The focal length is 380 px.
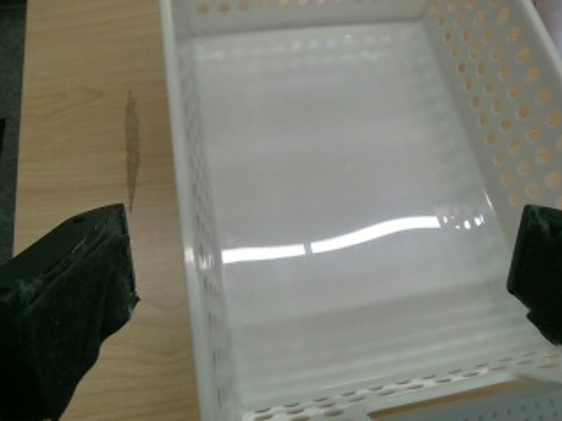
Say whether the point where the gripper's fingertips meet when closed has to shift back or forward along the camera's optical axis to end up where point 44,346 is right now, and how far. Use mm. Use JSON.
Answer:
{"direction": "back", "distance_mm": 52}

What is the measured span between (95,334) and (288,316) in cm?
16.5

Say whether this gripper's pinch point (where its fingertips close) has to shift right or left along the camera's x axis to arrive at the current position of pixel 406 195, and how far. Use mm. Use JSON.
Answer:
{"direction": "right", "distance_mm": 76}

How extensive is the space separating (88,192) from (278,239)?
128mm

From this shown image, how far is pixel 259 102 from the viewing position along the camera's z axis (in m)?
0.28

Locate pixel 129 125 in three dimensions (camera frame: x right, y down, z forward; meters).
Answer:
(-0.106, -0.060, 0.266)

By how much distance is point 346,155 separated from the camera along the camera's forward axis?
268 millimetres

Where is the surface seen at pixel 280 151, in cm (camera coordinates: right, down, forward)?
(0.0, -4.1, 26.5)

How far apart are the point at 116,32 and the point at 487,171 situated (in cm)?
29.3

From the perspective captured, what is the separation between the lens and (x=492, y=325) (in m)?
0.24

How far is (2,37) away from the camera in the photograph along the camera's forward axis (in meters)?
1.04

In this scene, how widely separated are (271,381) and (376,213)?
4.90 inches

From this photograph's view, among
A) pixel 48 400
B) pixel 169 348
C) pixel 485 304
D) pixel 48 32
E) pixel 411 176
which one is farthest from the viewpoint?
pixel 48 32

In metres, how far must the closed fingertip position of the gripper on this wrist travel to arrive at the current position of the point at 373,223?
0.15

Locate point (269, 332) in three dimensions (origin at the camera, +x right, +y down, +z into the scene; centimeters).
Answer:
(-0.7, 7.2, 22.5)

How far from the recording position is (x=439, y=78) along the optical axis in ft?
0.97

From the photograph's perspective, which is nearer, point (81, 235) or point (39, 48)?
point (81, 235)

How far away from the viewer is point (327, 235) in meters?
0.25

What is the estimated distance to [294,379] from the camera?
217 mm

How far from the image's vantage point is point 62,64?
279 mm

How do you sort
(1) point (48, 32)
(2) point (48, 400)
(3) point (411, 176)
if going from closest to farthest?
1. (2) point (48, 400)
2. (3) point (411, 176)
3. (1) point (48, 32)

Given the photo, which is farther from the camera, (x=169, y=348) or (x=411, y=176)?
(x=411, y=176)

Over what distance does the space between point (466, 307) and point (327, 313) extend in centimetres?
8.9

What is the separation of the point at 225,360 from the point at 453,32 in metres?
0.27

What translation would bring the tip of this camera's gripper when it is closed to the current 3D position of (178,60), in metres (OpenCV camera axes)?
(-0.063, -0.080, 0.086)

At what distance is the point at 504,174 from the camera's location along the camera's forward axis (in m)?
0.25

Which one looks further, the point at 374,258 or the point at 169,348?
the point at 374,258
